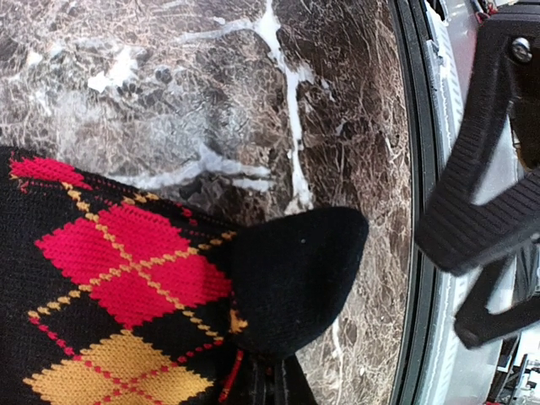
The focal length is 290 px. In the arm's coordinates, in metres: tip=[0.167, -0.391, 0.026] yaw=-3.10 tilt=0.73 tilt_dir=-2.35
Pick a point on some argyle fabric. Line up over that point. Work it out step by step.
Argyle fabric: at (115, 272)
Spot straight below the gripper: (247, 340)
Error right in the picture: about -0.048 m
Error up in the picture: about 0.034 m
Picture right, in the arm's axes = (cos(yaw), sin(yaw)) = (cos(-3.10), sin(-3.10)) = (-0.999, -0.042)
Picture up, in the arm's axes = (-sin(yaw), cos(yaw)) = (0.042, -0.999)
Move = error right * picture right + error up * picture up = -0.048 * (-0.999, -0.042) + 0.034 * (0.042, -0.999) = (0.049, -0.032) m
Goal = tip + move = (0.167, -0.391) + (0.049, -0.032) = (0.216, -0.423) m
Length of the move = sqrt(0.049^2 + (-0.032)^2) = 0.059 m
Lined up to begin with (within 0.02 m)? 0.059 >= 0.02, so no
